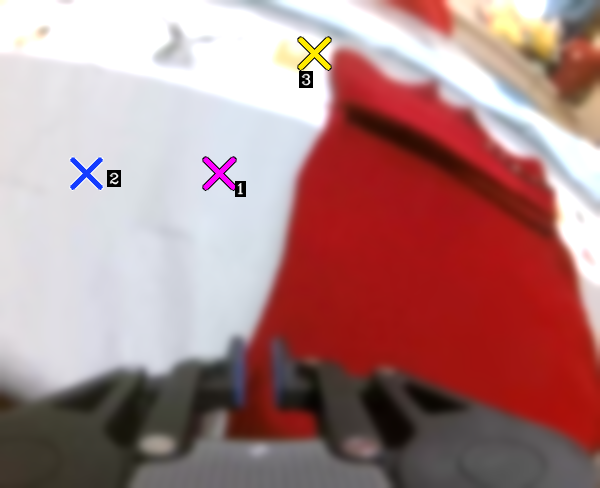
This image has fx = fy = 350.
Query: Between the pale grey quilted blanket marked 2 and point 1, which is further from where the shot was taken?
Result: point 1
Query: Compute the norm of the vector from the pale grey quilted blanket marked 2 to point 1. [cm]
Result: 12.0
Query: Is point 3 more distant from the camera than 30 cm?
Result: Yes
